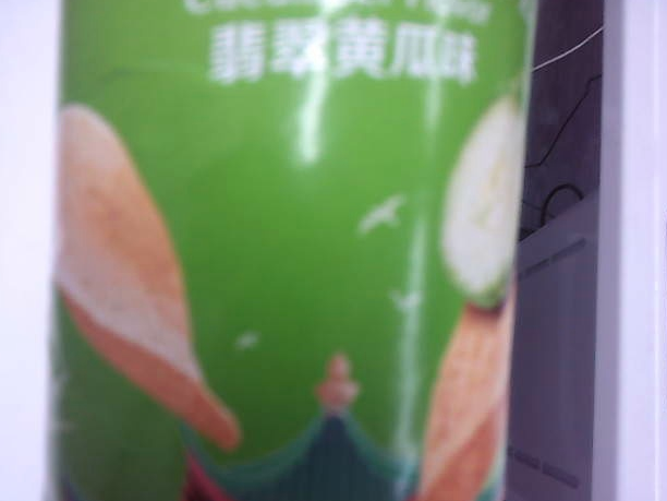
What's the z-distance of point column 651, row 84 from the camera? The camera is 27.5cm from point column 651, row 84.
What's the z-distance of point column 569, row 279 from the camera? The camera is 50.7cm from point column 569, row 279.
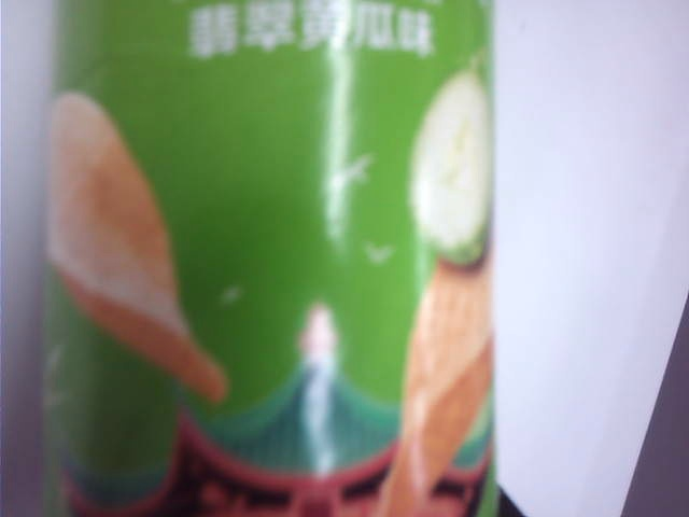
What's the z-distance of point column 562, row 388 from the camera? The camera is 16.7cm from point column 562, row 388.
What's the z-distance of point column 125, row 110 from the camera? The camera is 6.0cm from point column 125, row 110.
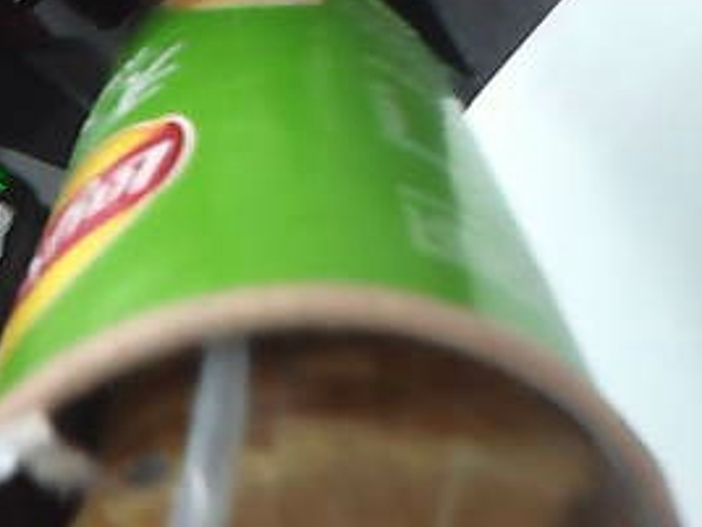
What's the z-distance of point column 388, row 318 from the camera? The camera is 9.8cm from point column 388, row 318.
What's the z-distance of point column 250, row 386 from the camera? The camera is 10.0cm from point column 250, row 386.
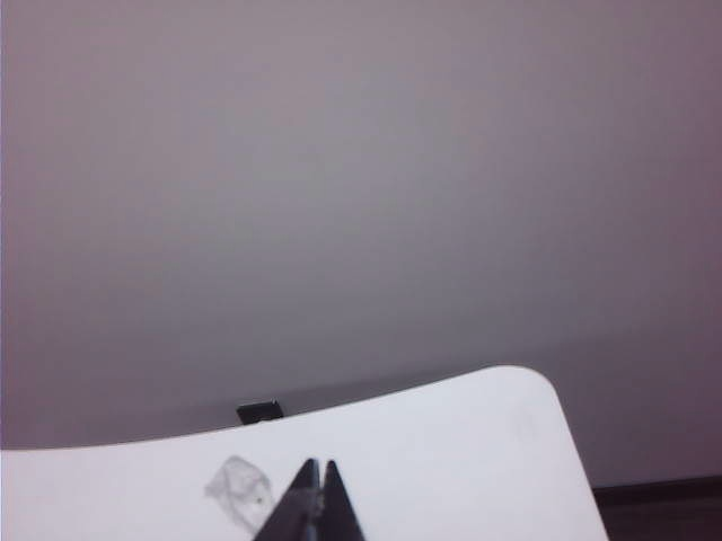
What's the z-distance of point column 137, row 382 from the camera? The camera is 103.0cm from point column 137, row 382.
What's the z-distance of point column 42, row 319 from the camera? The camera is 95.1cm from point column 42, row 319.
